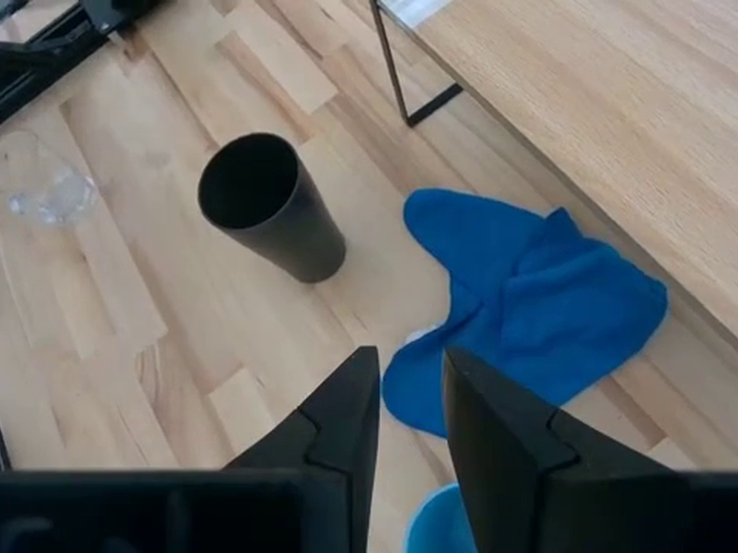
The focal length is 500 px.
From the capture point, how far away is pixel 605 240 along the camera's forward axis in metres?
0.390

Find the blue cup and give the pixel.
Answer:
(437,521)

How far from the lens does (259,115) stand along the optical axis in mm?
531

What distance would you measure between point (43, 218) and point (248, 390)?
0.346 m

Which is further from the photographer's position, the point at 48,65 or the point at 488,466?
the point at 48,65

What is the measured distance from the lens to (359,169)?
0.475 meters

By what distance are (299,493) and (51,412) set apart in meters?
0.538

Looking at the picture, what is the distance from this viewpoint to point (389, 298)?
1.385 feet

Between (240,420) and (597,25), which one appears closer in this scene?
(597,25)

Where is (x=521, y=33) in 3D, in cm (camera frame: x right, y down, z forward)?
(9.3, -14.7, 30.0)

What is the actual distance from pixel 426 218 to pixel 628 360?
19.0 centimetres

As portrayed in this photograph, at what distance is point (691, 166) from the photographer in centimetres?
24.8

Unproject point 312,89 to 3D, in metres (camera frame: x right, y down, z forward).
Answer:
(-0.059, -0.196, 0.524)

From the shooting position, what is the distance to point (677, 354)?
351mm

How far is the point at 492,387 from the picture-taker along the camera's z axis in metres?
0.085

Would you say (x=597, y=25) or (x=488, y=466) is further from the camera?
(x=597, y=25)

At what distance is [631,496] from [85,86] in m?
0.749

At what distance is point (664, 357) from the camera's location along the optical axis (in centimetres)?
35.3
